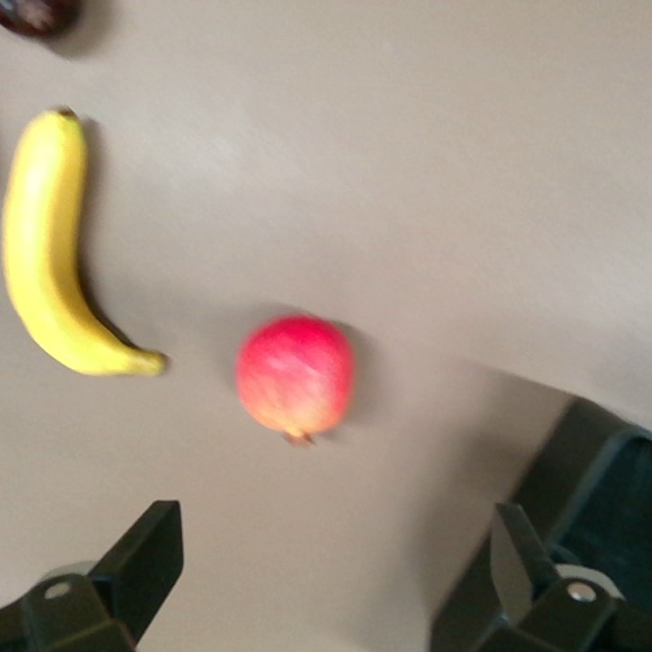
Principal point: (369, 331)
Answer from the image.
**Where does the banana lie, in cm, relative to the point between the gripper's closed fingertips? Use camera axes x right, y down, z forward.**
(-21.2, -12.2, 19.5)

